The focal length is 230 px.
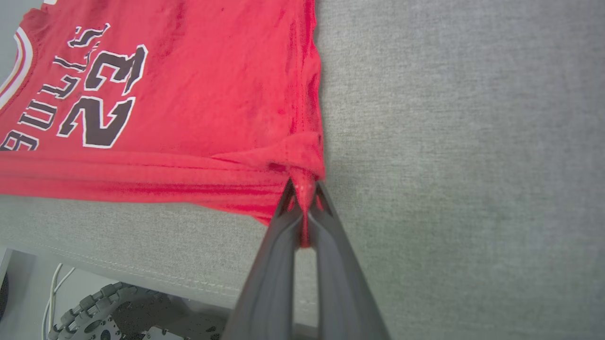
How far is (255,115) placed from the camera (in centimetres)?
15.5

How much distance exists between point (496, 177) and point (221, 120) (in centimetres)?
16.5

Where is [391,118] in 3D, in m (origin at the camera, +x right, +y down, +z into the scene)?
(0.051, -0.028, 0.132)

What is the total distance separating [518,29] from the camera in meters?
0.123

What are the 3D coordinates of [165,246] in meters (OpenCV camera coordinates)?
(-0.103, 0.059, 0.172)

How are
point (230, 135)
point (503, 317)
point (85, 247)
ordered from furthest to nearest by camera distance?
point (85, 247) > point (230, 135) > point (503, 317)

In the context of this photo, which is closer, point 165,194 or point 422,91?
point 422,91

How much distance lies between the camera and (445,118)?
4.91 inches

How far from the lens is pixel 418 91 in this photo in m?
0.131

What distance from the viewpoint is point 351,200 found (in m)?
0.131

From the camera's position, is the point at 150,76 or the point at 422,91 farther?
the point at 150,76

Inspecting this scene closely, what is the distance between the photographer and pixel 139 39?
20.1 cm

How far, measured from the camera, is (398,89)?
0.439 ft

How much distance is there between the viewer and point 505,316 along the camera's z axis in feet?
0.341

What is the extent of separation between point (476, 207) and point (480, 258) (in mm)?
25

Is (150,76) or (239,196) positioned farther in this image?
(150,76)

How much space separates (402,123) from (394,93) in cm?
1.9

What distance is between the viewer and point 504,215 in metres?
0.110

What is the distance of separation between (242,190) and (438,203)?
4.45 inches

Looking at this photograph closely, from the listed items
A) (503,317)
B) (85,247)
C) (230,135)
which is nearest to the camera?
(503,317)

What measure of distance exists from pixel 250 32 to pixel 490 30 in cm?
15.4

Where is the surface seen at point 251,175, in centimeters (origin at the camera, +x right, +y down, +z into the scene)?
(-3.1, 0.5, 14.4)

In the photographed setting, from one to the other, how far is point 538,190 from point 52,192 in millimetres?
351
